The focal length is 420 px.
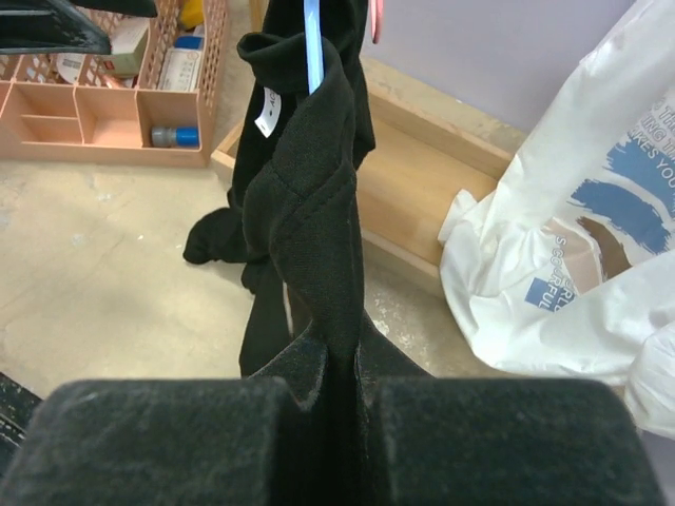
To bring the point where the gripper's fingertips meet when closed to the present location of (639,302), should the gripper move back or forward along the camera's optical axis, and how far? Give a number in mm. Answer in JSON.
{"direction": "forward", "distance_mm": 212}

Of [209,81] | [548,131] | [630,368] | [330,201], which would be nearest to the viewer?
[330,201]

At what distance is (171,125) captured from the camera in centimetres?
61.1

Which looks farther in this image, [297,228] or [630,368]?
[630,368]

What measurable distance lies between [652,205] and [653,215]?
1.4 cm

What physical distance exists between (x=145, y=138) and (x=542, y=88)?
590 millimetres

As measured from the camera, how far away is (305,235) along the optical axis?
0.102 meters

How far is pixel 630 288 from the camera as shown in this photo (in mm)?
365

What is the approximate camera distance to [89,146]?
571mm

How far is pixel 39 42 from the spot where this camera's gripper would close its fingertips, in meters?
0.280

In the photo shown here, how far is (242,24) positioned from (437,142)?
1.355 feet

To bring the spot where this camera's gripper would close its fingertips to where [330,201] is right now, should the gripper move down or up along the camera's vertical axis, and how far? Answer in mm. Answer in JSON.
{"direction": "up", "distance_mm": 30}

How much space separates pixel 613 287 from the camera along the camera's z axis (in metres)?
0.378

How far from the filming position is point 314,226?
0.102 m

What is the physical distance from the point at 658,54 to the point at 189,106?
565 millimetres

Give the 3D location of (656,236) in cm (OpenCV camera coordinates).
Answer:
(30.5, -2.1, 40.0)

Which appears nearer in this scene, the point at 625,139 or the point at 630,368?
the point at 630,368

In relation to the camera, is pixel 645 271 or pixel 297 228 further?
pixel 645 271

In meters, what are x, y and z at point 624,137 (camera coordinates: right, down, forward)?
(0.311, -0.134, 0.454)

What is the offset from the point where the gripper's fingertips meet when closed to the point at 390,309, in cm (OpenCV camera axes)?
(6.4, 5.3, 41.6)

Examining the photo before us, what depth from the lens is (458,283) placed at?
1.704 ft

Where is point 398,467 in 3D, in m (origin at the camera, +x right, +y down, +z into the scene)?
(0.004, 0.016, 0.031)

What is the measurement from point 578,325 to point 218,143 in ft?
1.783

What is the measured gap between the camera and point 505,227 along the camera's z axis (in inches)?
22.47

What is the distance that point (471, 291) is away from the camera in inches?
20.13

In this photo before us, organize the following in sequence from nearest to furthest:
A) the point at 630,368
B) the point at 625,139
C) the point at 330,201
the point at 330,201
the point at 630,368
the point at 625,139

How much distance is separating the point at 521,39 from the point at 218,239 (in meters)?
0.504
